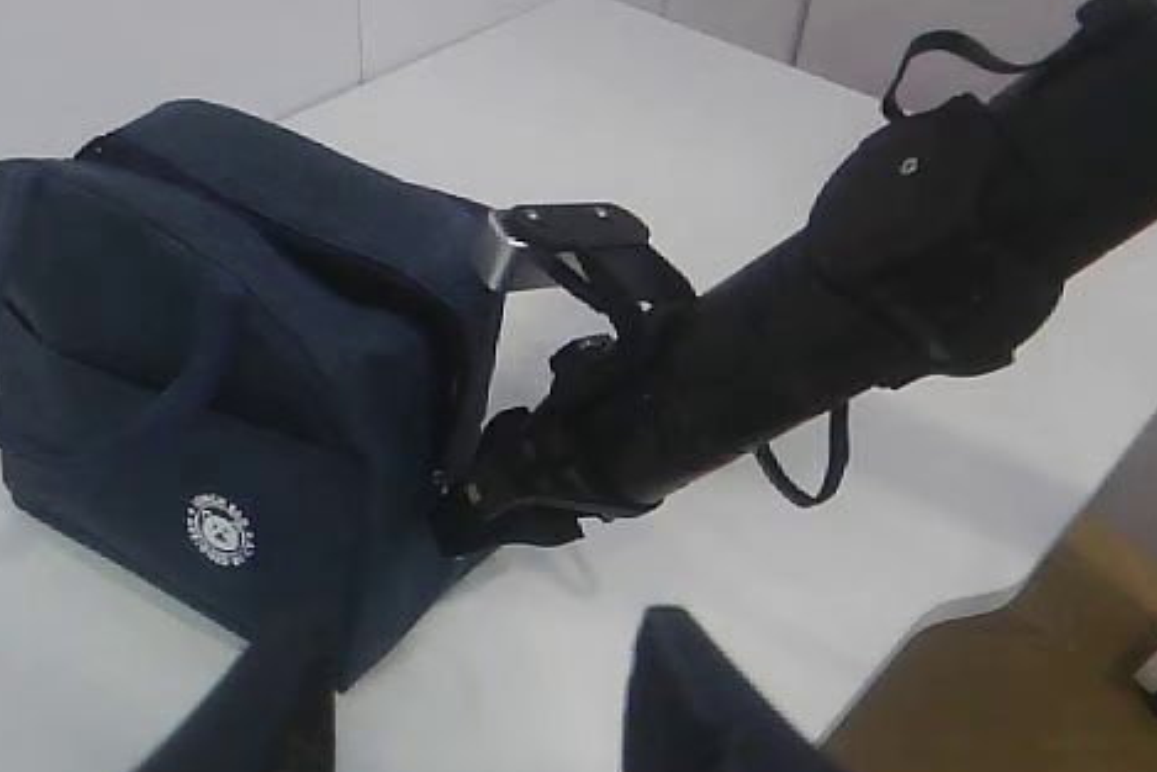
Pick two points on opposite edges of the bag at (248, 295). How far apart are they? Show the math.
Physical size ≈ 20.4 cm
Opposite edges: (141, 575), (308, 142)
Size in pixels = √((308 − 141)² + (575 − 142)²) = 464 px
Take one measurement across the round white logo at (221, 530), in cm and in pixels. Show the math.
Physical size ≈ 3.3 cm
Opposite edges: (191, 501), (249, 558)
Size in pixels = √((249 − 191)² + (558 − 501)²) = 81 px
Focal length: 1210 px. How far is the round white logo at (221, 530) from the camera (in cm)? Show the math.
Depth = focal length × physical size / size in pixels = 1210 × 3.3 / 81 = 49.3 cm
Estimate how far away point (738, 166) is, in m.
0.86
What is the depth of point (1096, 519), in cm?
155.4
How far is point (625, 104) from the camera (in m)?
0.93
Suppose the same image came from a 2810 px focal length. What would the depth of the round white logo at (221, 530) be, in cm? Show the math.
Depth = focal length × physical size / size in pixels = 2810 × 3.3 / 81 = 114.5 cm
